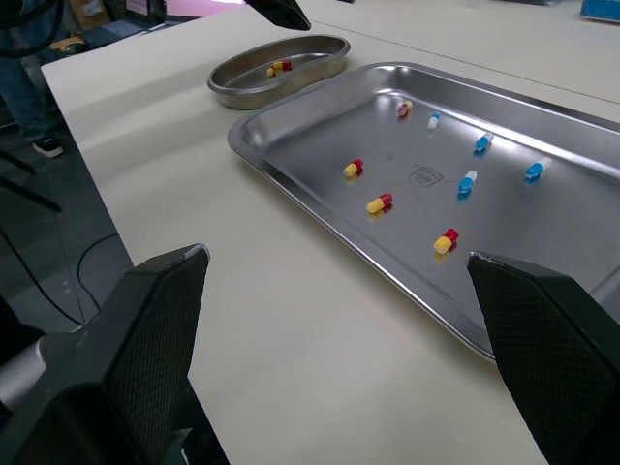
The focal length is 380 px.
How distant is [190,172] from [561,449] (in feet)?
1.08

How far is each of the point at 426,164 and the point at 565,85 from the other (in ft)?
0.64

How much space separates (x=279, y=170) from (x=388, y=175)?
86 millimetres

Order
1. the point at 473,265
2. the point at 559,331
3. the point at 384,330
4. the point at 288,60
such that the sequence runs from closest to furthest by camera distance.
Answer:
the point at 559,331 < the point at 473,265 < the point at 384,330 < the point at 288,60

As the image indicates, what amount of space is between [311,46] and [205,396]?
0.45m

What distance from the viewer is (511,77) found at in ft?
1.30

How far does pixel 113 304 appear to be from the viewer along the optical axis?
0.221 ft

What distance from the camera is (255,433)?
0.17 meters

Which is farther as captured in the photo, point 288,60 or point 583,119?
point 288,60

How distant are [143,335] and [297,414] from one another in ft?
0.43

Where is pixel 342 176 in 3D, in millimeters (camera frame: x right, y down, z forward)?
(24, -45, 301)

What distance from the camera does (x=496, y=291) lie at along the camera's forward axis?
90 mm

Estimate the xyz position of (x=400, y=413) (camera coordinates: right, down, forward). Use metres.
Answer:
(0.040, 0.081, 0.169)

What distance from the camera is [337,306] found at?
0.22 m

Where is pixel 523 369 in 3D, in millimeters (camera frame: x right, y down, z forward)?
(44, 28, 78)

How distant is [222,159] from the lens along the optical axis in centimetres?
35.2

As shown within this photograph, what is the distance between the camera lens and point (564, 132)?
287 millimetres

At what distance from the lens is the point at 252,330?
211 mm

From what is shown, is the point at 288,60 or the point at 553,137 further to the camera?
the point at 288,60

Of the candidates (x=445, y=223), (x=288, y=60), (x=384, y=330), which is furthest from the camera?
(x=288, y=60)

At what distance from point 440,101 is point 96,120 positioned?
394mm

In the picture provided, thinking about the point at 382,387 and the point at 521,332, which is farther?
the point at 382,387

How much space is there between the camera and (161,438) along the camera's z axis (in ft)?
0.23
